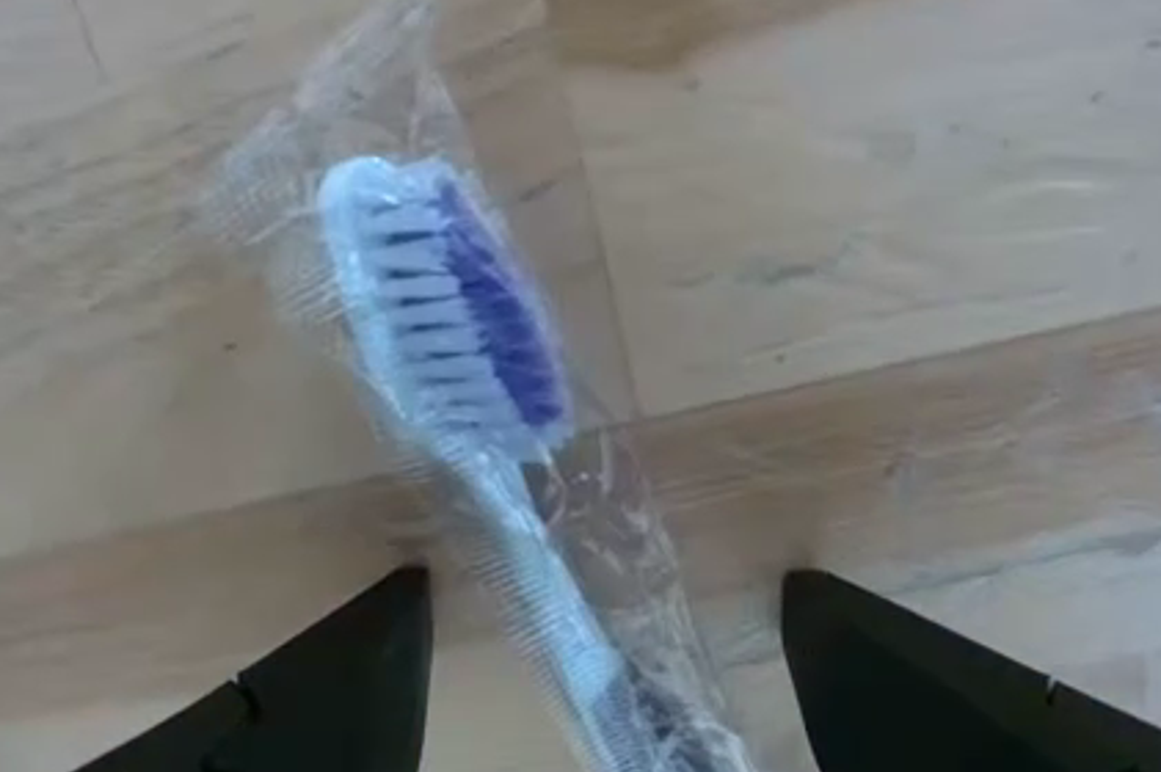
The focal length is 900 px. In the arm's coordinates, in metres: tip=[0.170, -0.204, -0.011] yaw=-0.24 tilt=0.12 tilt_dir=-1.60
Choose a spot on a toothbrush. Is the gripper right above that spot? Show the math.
Toothbrush: at (442, 304)
Going straight down, the gripper lands at: (608, 597)
Error right in the image ≈ -0.018 m
Error up in the image ≈ 0.038 m
Image right, in the arm's axes = (cos(yaw), sin(yaw)) = (cos(-0.24), sin(-0.24)) = (0.971, -0.238)
Image up, in the arm's axes = (-sin(yaw), cos(yaw)) = (0.238, 0.971)
Move = error right × image right + error up × image up = -0.018 × (0.971, -0.238) + 0.038 × (0.238, 0.971) = (-0.008, 0.041) m
New position = tip + move = (0.170, -0.204) + (-0.008, 0.041) = (0.162, -0.163) m
Distance to move = √((-0.008)² + 0.041²) = 0.042 m
Lined up (within 0.02 m)? 0.042 ≥ 0.02, so no
